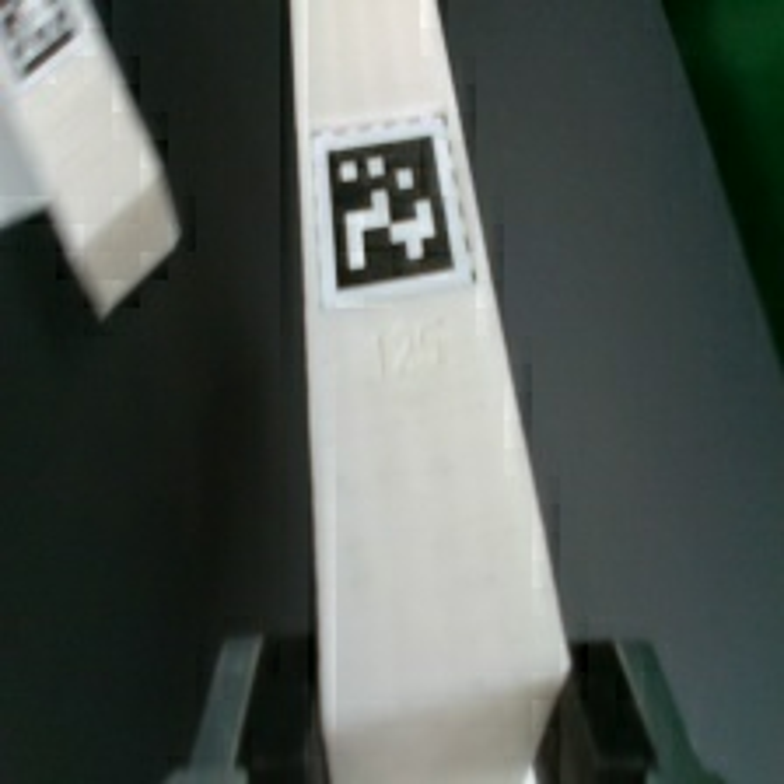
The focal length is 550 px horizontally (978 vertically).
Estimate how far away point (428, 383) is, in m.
0.088
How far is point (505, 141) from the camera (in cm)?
24.3
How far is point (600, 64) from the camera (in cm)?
26.0
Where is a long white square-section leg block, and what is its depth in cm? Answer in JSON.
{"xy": [446, 659], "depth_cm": 7.4}
